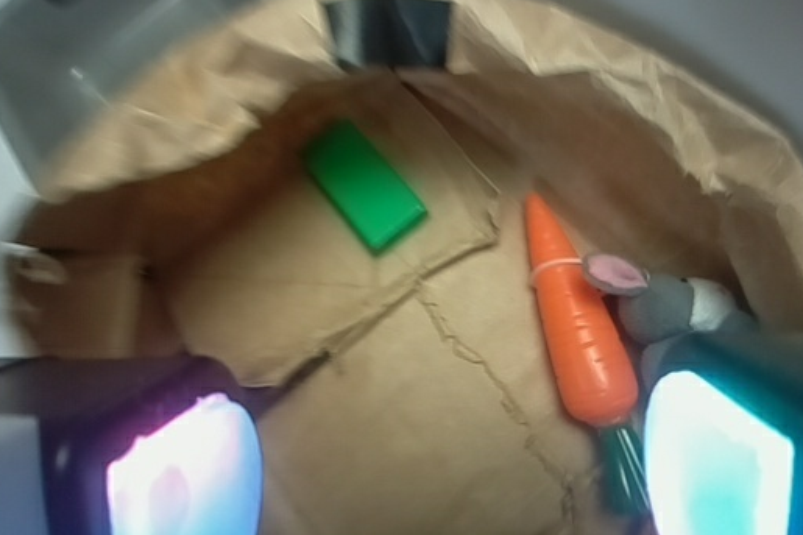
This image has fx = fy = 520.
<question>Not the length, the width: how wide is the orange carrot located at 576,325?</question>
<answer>2.6 centimeters</answer>
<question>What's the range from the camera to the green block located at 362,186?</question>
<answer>22.9 centimeters</answer>
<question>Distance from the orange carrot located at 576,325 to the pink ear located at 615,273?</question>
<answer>2.9 centimeters</answer>
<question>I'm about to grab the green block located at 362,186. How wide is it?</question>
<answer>3.1 centimeters</answer>
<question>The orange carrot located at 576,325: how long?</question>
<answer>9.3 centimeters</answer>
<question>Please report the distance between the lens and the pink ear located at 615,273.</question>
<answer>17.8 centimeters</answer>
